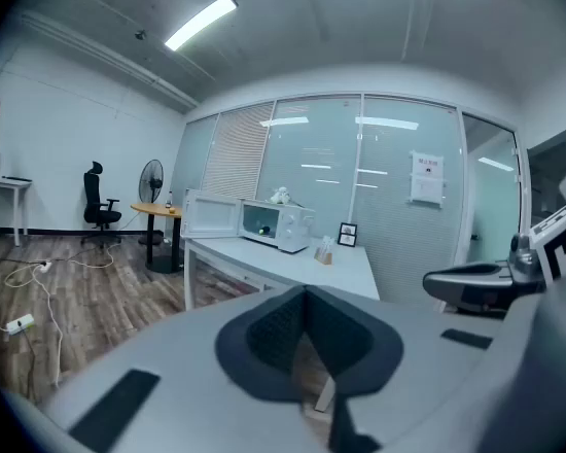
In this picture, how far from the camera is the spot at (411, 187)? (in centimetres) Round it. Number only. 109
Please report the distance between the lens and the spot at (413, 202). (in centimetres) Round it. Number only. 109
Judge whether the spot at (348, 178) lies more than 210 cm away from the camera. Nope
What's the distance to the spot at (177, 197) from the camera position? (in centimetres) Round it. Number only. 261
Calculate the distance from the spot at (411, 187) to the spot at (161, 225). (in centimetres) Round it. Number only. 417
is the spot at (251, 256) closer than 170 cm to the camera Yep
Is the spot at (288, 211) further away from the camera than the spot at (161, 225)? Nope
